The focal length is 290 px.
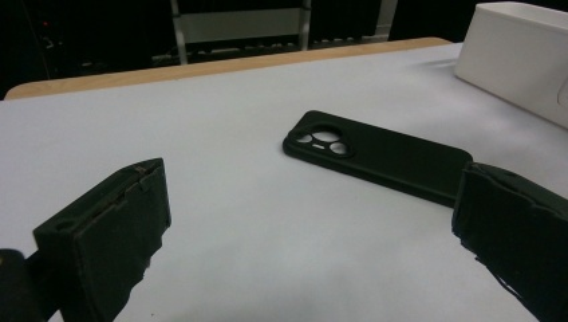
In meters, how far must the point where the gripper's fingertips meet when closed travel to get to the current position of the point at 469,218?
0.054

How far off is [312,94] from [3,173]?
30.5 cm

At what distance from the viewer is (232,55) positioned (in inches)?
81.78

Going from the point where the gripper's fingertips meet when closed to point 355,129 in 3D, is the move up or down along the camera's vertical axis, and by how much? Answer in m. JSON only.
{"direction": "up", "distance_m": 0.039}

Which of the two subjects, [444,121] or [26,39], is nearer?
[444,121]

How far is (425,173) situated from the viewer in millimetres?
242

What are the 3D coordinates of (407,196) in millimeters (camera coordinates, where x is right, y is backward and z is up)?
(100, -234, -28)

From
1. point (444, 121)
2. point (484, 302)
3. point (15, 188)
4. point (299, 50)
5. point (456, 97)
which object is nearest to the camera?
point (484, 302)

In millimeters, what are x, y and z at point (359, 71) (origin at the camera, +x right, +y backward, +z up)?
(112, -431, 133)

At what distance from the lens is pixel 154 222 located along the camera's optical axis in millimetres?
75

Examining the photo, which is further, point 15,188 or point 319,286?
point 15,188

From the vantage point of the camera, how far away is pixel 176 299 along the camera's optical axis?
0.161 meters

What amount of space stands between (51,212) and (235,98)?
8.21 inches

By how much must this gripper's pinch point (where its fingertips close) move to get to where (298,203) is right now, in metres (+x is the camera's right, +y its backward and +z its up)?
(0.001, -0.109, -0.024)

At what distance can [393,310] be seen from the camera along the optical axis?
0.163m

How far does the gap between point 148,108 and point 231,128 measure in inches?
3.96

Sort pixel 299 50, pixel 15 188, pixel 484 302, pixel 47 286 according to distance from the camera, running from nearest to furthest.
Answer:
pixel 47 286 → pixel 484 302 → pixel 15 188 → pixel 299 50

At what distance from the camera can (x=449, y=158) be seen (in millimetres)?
260

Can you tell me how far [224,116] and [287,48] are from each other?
206.7 cm

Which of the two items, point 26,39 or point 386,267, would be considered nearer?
point 386,267

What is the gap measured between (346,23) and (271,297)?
8.462 feet

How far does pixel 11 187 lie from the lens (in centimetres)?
21.8

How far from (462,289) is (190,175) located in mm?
207

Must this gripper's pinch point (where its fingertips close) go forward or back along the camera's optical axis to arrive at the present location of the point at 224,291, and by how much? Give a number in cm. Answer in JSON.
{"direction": "forward", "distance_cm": 5.2}

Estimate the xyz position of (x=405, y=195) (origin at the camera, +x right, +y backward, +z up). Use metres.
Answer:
(0.098, -0.234, -0.027)

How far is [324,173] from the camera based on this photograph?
0.250 meters

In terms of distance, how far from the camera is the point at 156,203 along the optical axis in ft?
0.247
